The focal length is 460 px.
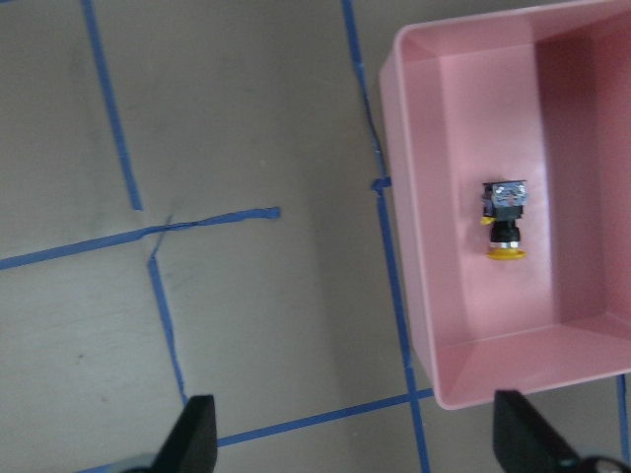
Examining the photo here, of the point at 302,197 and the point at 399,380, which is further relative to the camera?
the point at 399,380

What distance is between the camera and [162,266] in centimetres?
45.4

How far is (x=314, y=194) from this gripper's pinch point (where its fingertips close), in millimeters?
312

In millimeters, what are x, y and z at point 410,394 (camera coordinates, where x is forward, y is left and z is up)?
(495, -102, -170)

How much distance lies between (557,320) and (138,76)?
1.625 feet

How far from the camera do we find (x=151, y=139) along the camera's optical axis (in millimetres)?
435

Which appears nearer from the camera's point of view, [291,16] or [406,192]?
[406,192]

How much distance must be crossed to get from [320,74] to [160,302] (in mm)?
274

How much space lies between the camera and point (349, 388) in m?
0.489

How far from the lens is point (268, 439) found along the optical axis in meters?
0.490

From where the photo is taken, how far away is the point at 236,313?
1.533 feet

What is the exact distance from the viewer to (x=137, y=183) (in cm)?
44.0

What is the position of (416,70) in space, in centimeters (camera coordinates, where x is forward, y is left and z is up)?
(44.5, -9.7, 16.3)

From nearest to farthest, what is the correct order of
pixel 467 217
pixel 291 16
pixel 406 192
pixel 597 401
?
pixel 406 192 < pixel 291 16 < pixel 467 217 < pixel 597 401

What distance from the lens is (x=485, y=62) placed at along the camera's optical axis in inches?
17.66

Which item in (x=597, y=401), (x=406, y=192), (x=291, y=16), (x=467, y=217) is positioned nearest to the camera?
(x=406, y=192)

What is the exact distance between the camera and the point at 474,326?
0.490m

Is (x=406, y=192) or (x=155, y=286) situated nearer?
(x=406, y=192)

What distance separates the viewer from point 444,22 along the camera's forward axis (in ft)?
1.128

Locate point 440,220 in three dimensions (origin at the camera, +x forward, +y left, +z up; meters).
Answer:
(0.468, -0.126, 0.018)

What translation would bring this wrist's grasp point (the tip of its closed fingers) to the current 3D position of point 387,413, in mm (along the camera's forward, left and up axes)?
(336, -65, -133)

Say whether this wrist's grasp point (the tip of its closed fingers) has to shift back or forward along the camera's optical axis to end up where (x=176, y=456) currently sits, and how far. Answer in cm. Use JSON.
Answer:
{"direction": "back", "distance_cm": 4.9}

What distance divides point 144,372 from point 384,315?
25.4 cm

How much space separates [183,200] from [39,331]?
0.195m

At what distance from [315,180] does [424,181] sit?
4.31 inches

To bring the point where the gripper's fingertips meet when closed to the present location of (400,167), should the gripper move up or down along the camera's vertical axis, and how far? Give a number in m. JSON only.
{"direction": "up", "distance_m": 0.119}

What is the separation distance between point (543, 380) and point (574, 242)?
16.4 centimetres
